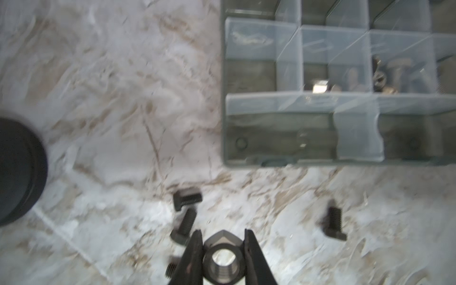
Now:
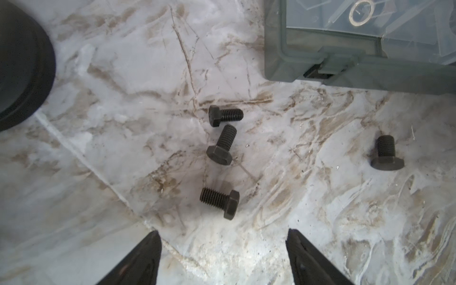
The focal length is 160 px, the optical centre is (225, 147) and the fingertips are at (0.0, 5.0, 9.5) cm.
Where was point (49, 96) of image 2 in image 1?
[43, 192]
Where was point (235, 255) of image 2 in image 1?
out of view
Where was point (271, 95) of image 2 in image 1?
[230, 174]
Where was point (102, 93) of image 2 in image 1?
[85, 186]
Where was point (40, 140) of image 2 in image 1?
[38, 229]
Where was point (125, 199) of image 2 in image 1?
[106, 274]
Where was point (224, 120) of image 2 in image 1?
[186, 205]
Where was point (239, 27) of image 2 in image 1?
[200, 115]
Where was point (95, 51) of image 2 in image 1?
[79, 150]
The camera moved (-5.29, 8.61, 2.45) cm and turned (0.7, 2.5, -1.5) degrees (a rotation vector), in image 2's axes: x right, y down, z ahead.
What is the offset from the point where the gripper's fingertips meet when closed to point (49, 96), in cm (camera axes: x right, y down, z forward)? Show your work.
Same point in image 1: (43, 192)
Lens distortion: small
Without the rotation = (43, 192) rotated by (-0.7, -2.5, 1.5) degrees = (24, 191)
Shift in y = 191 − 96 = 95 px
Pixels from centre = 191 − 147 = 44 px
Depth = (focal length × move down − pixels from centre × move ahead) / shift = (160 × 8.61 − 44 × 2.45) / 95 = (1377.6 − 107.8) / 95 = 1269.8 / 95 = 13.4 cm
Right of the camera ≈ -14.7 cm
Down from the camera ≈ -4.1 cm
From the fingertips = (right, down, depth) − fingertips = (-14.7, -4.1, 13.4) − (0.0, 5.0, 9.5) = (-14.7, -9.1, 3.9) cm
If I closed now, would that point be between the fingertips? no
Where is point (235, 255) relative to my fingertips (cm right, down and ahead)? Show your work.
Same point in image 1: out of view, so can't triangulate
Depth by eye ≈ 15.3 cm
Right of the camera ≈ 1.0 cm
Down from the camera ≈ 9.7 cm
From the fingertips = (right, down, depth) − fingertips = (1.0, 9.7, 15.3) − (0.0, 5.0, 9.5) = (1.0, 4.7, 5.8) cm
If I closed now, would that point be between the fingertips? no
